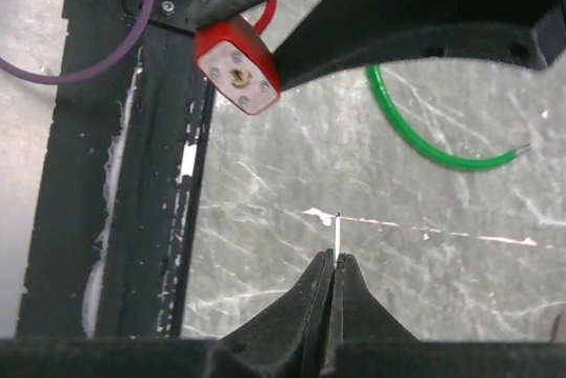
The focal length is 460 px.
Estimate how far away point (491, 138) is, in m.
0.58
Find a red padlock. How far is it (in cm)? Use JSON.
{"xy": [234, 58], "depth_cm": 16.4}
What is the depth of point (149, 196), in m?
0.41
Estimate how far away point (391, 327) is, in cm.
8.5
